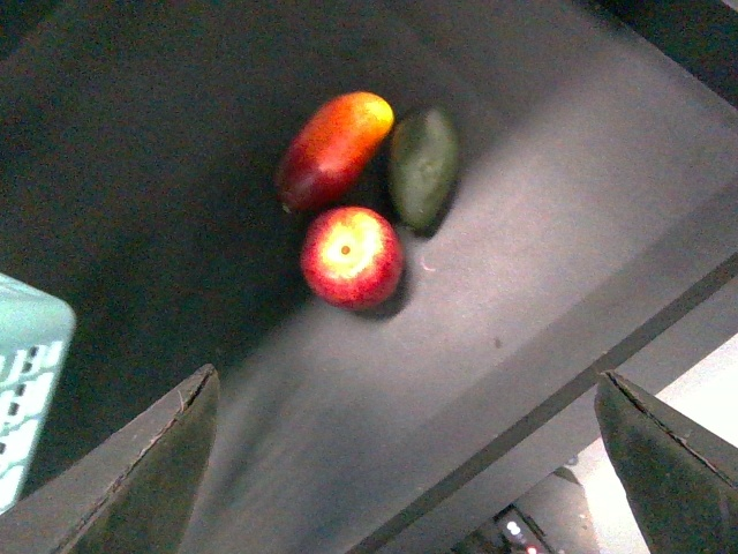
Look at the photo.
Q1. Give an estimate of the overall length of the dark green fruit at (422, 166). [cm]
A1. ~10 centimeters

Q2. the dark green fruit at (422, 166) how wide
[cm]
A2. ~6 centimeters

Q3. What's the distance to the elongated maroon-orange fruit at (331, 149) from the camera position (cm)?
A3. ~37 centimeters

Q4. what depth is the red apple at
[cm]
A4. ~33 centimeters

Q5. How far away from the viewer does the dark green fruit at (422, 166) sit (cm)?
A5. ~36 centimeters

